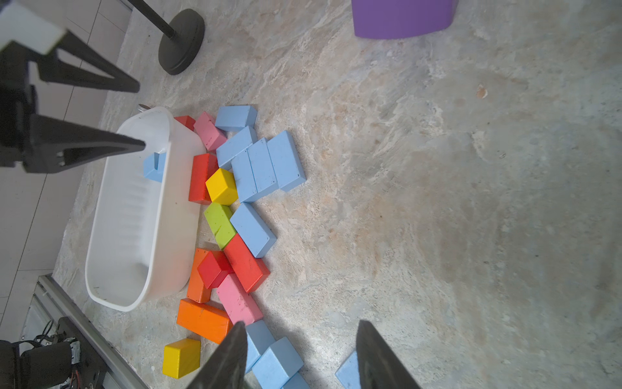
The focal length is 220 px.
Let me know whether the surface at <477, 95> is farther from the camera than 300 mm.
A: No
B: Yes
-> A
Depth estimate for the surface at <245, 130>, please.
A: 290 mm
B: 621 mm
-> A
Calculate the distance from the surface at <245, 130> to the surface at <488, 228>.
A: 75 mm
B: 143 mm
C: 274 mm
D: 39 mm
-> C
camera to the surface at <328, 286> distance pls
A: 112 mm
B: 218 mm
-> B
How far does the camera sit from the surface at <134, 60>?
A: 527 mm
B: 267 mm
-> A
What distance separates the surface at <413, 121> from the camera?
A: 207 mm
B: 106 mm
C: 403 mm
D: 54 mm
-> A
